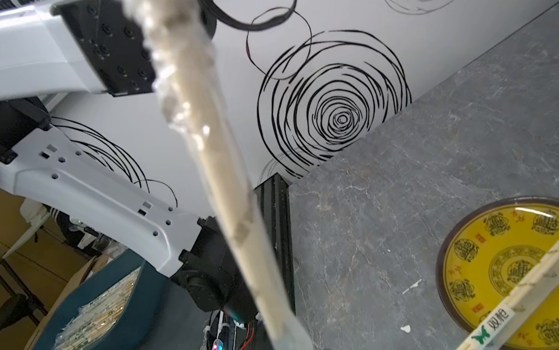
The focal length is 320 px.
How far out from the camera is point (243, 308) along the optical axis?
436mm

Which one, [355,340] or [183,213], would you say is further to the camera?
[183,213]

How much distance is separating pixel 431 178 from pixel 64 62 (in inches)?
16.10

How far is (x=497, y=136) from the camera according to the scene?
39.8 centimetres

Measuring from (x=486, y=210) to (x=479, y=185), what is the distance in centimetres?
5.4

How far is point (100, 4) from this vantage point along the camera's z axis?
0.618ft

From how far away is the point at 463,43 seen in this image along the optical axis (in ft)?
1.93

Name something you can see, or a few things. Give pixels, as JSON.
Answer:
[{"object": "sleeve", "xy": [180, 62]}]

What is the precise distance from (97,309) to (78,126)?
1.256ft

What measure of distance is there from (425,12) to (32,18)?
0.58 metres

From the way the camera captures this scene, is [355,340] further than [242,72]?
No

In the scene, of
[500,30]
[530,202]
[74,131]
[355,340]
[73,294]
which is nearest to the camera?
[530,202]

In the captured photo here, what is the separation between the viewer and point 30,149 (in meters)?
0.35

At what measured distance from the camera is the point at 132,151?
0.71m

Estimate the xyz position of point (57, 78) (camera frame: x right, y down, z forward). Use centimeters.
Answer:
(-14.9, -6.1, 24.0)

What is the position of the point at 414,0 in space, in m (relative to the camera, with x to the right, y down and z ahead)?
(0.246, -0.292, 0.561)

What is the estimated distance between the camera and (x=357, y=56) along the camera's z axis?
608 mm

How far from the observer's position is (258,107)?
0.66 metres
